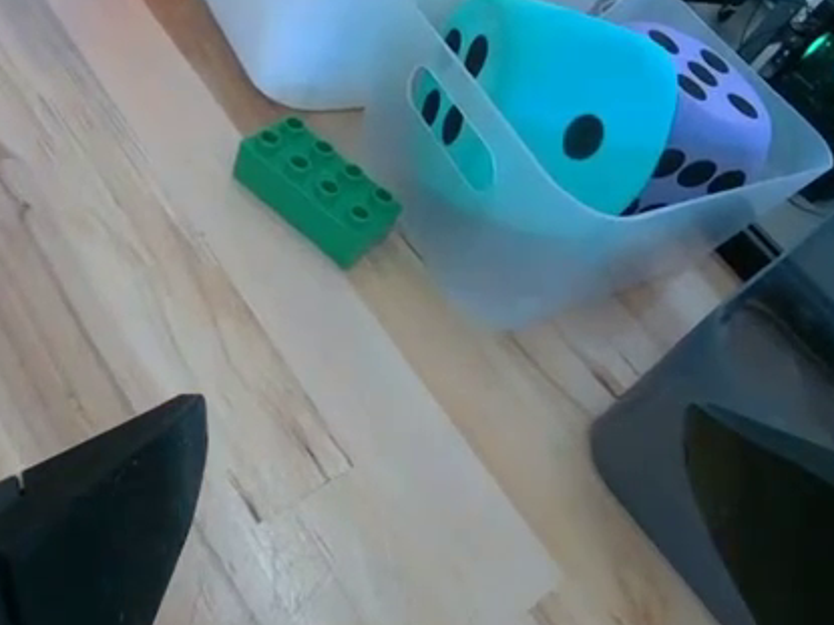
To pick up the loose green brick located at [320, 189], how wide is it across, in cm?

3.6

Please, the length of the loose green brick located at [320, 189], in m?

0.066

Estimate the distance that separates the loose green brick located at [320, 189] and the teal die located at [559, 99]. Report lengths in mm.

96

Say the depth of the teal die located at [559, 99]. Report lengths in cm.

23.5

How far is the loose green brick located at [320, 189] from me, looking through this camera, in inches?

10.2

